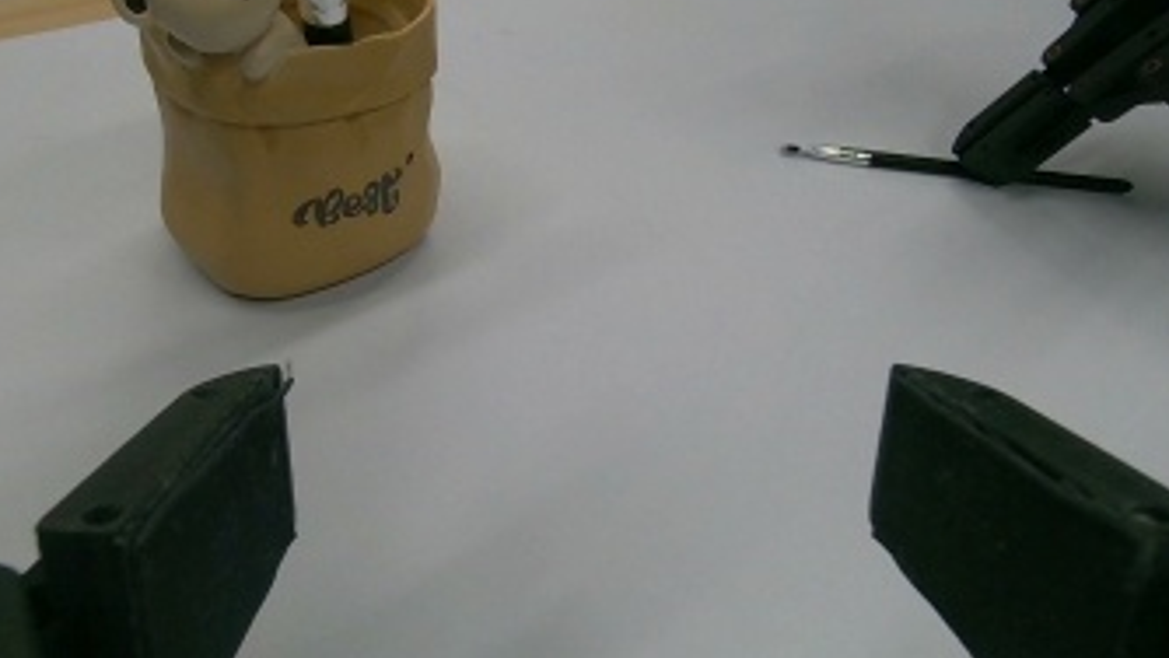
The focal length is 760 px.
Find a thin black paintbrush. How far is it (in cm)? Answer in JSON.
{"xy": [841, 155], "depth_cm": 31.9}
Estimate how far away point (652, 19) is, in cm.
39.4
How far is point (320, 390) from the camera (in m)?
0.212
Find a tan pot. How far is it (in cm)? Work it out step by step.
Pixel: (299, 155)
Opposite edges: (164, 142), (428, 109)
Span in the image = √((428 - 164)² + (142 - 109)²) = 266 px
Real span ≈ 7.3 cm
Depth = focal length · real span / span in the image = 760 · 7.3 / 266 = 20.9 cm
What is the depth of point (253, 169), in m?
0.197
